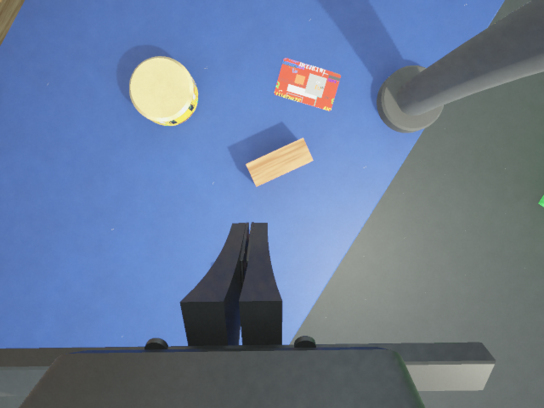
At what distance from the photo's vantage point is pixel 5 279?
16.56 inches

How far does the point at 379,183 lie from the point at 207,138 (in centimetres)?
26.1

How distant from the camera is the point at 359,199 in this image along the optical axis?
423 mm

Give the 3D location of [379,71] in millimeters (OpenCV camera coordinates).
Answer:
(156, -191, 411)

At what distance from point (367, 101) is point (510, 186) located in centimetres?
126.8

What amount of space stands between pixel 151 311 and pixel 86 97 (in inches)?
12.84

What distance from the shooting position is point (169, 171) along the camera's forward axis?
415mm

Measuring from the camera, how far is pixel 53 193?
0.41 metres

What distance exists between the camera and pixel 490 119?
1.25 metres

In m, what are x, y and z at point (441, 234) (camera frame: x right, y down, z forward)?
(0.765, 0.136, 1.282)

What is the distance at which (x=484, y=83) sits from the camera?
0.25 metres

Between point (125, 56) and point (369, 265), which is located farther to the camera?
point (369, 265)

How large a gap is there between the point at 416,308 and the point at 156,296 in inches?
49.53

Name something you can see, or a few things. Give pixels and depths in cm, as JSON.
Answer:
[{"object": "block", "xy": [280, 161], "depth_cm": 38.1}, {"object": "card", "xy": [307, 84], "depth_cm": 41.0}, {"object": "can", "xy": [163, 91], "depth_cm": 37.3}]

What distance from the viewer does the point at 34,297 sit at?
16.67 inches

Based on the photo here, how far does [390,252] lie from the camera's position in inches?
50.51

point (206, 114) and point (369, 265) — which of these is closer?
point (206, 114)
